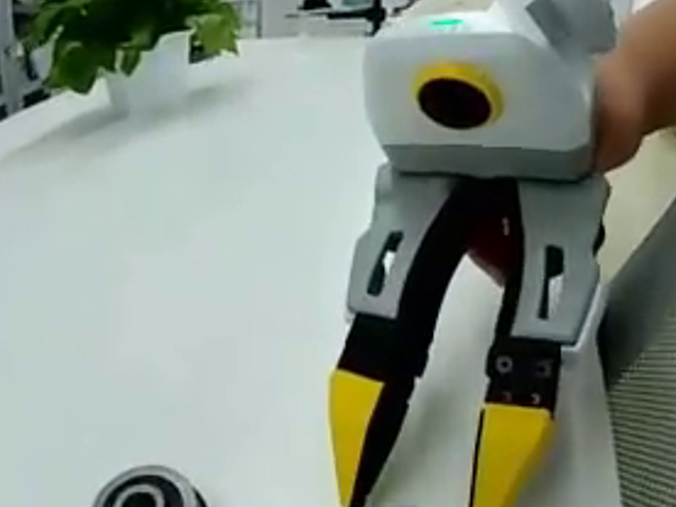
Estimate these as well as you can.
Question: From the camera's point of view, which is nearer: the spot at pixel (471, 42) or the spot at pixel (8, 481)?
Answer: spot at pixel (471, 42)

Question: Please report the distance between the lens and the spot at pixel (209, 407). I need it in cm. Digits only.
Answer: 22.0

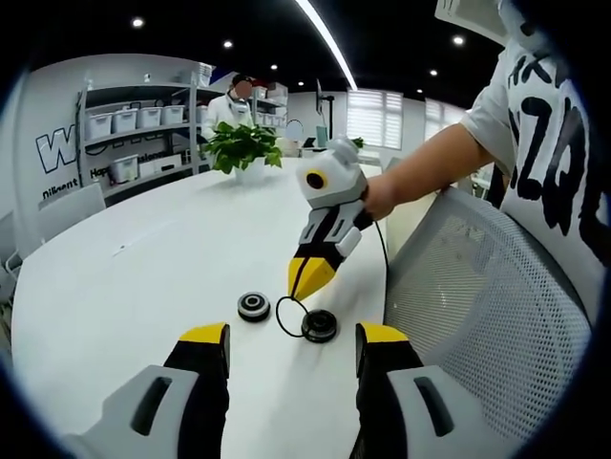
Question: From the camera's point of view, which is nearer: the spot at pixel (456, 201) or the spot at pixel (275, 201)?
Answer: spot at pixel (456, 201)

Question: Please report the distance between the lens and the spot at pixel (206, 229). I need it in cm. Digits only.
Answer: 47.7

